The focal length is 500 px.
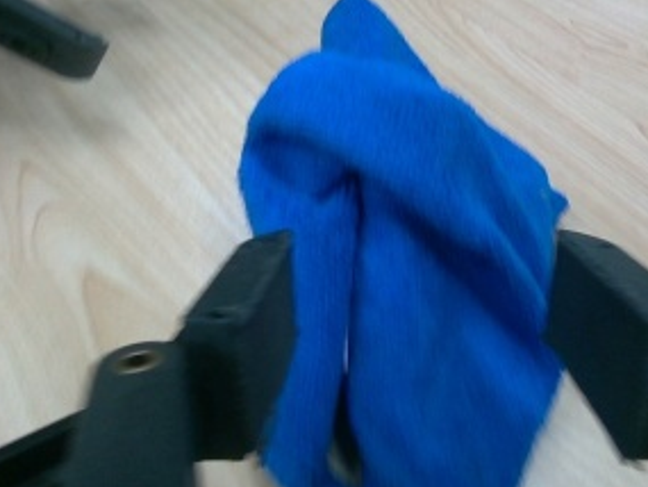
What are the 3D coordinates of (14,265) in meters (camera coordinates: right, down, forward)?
(-0.114, 0.008, 0.197)

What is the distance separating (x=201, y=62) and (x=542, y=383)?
225 millimetres

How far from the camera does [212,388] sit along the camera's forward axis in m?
0.070

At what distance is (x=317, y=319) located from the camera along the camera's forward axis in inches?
5.00

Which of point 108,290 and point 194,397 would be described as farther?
point 108,290

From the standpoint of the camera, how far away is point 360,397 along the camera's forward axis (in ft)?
0.440

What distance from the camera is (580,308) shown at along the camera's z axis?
3.23 inches

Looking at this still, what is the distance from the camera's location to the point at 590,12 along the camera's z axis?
0.274 metres

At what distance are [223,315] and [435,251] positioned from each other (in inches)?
3.18

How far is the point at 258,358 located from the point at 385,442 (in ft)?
0.232

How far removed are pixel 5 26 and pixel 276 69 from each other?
0.112 metres

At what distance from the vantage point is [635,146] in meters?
0.210

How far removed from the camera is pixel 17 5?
0.197 meters

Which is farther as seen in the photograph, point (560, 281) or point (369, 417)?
point (369, 417)

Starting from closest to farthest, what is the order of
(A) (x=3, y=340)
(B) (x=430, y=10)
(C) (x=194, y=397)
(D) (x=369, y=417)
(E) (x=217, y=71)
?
(C) (x=194, y=397) < (D) (x=369, y=417) < (A) (x=3, y=340) < (E) (x=217, y=71) < (B) (x=430, y=10)

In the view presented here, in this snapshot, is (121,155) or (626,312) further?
(121,155)

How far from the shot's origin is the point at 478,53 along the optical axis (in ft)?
0.842

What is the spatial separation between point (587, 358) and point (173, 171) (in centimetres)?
18.4

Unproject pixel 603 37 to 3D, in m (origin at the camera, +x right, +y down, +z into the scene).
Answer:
(0.157, -0.116, 0.259)

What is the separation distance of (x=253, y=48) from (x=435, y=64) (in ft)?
0.321

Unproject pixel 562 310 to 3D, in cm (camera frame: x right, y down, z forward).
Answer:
(4.5, 1.3, 8.8)

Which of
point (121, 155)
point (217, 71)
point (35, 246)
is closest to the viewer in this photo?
point (35, 246)

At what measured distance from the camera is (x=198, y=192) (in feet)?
0.697
